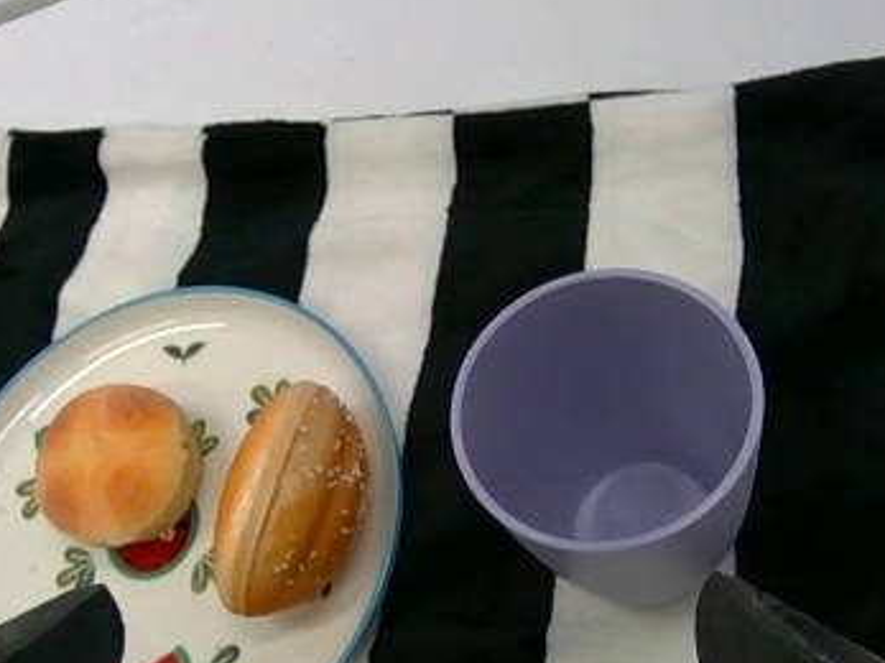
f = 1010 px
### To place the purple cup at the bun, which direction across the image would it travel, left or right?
left

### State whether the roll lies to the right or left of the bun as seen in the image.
right

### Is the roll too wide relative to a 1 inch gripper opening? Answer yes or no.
yes

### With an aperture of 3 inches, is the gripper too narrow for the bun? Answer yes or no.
no

